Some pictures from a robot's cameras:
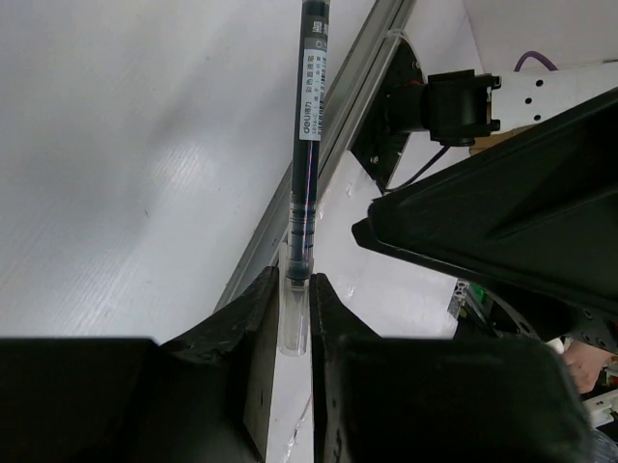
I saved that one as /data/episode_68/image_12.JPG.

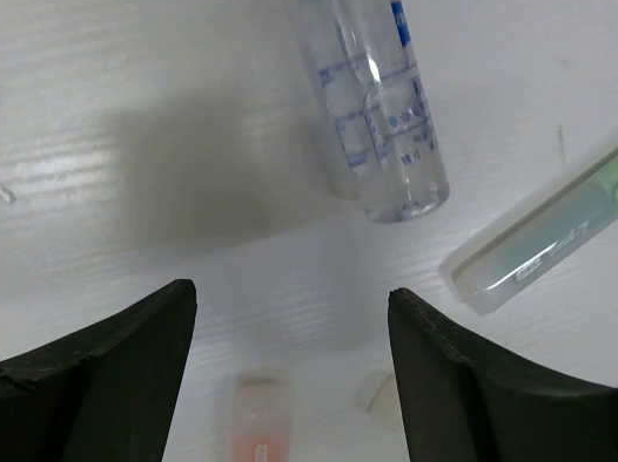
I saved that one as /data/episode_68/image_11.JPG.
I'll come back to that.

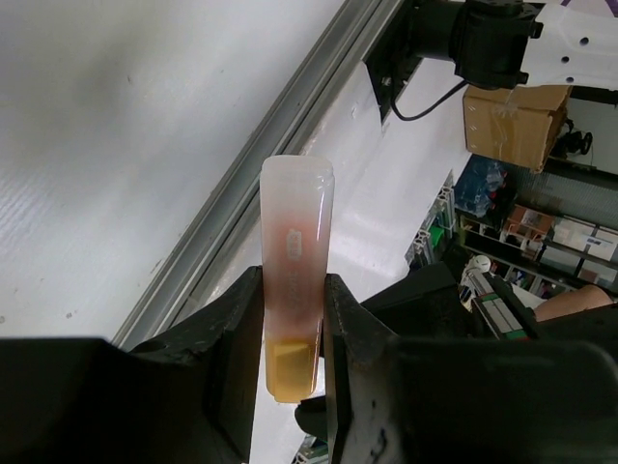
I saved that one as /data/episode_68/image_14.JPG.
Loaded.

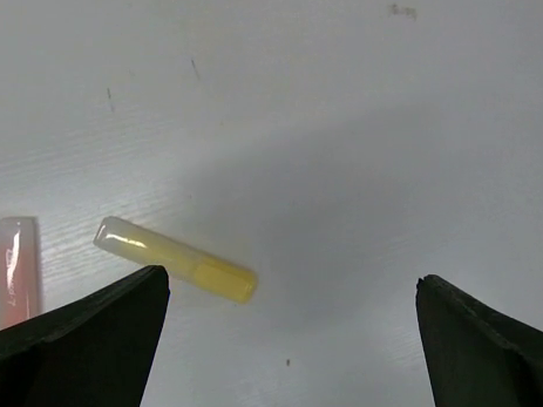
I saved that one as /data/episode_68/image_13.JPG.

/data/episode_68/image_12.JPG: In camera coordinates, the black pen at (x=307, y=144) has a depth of 0.13 meters.
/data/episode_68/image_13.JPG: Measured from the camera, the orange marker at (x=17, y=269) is 0.33 meters away.
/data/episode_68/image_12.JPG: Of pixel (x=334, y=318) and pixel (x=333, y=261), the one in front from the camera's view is pixel (x=334, y=318).
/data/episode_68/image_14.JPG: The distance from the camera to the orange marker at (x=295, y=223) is 0.13 meters.
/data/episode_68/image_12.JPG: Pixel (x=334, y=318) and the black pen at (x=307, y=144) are 0.07 meters apart.
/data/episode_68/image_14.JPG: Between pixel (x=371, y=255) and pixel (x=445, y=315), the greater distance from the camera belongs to pixel (x=371, y=255).
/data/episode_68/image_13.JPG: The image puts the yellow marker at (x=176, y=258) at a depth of 0.34 meters.
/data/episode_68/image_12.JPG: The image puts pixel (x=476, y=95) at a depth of 0.43 meters.
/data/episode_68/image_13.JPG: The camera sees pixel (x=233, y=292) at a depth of 0.34 meters.
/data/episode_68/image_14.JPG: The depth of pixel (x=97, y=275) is 0.26 meters.
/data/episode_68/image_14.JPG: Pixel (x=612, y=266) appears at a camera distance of 3.37 meters.
